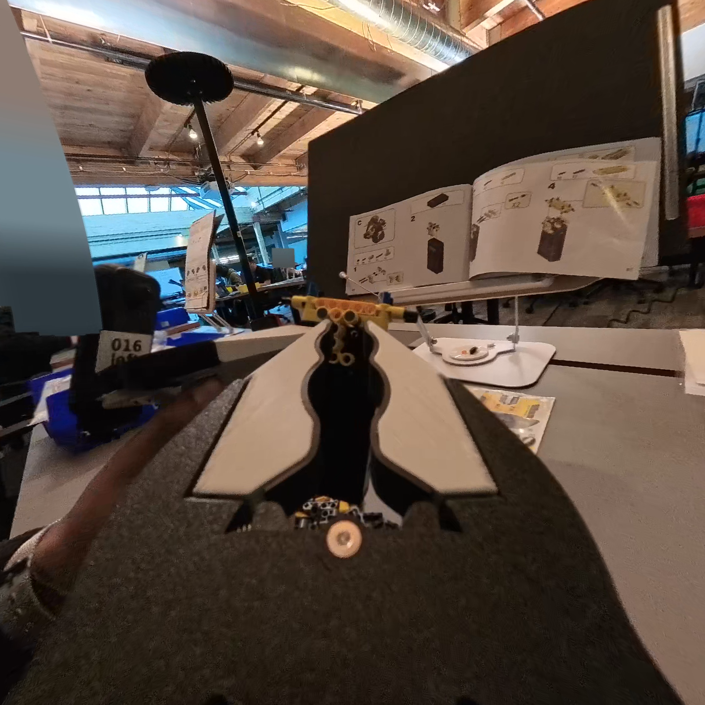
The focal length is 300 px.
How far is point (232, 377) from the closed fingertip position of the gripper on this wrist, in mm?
82

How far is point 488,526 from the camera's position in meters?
0.06

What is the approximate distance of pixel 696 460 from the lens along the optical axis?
0.768ft

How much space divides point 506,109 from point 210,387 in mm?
449

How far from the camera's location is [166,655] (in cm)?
4.0

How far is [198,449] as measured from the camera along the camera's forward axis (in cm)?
7.3

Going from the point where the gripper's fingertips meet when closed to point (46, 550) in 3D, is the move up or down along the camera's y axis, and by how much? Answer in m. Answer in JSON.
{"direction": "down", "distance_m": 0.122}

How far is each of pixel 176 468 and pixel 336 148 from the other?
55.7 cm

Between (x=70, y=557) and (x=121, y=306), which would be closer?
(x=70, y=557)

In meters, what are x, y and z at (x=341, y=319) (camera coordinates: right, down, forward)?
(-0.006, -0.018, 0.161)

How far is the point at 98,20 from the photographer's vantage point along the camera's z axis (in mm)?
1747

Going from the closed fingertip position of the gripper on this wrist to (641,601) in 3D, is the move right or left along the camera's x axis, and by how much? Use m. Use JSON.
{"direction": "right", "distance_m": 0.157}

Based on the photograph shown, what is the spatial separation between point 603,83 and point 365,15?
3.11 metres

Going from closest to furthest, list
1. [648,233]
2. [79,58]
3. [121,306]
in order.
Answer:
[121,306] → [648,233] → [79,58]

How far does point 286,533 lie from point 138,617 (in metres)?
0.02

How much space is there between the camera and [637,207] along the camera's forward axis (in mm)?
275

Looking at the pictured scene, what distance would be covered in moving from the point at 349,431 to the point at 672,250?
37.3 centimetres

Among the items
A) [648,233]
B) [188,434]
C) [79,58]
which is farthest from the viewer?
[79,58]

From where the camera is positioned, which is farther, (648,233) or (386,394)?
(648,233)

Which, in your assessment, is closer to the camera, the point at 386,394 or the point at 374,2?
the point at 386,394

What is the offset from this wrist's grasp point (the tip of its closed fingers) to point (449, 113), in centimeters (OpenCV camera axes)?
(12.8, -30.0, 23.7)

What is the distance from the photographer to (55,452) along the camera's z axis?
0.48 m

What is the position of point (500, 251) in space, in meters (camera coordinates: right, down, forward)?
(0.162, -0.110, 0.324)

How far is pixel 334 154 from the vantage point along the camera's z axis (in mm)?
492

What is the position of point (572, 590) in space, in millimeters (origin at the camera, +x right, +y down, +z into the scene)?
(37, 40, 49)

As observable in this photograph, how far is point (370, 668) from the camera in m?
0.04

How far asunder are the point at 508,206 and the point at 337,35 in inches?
149.64
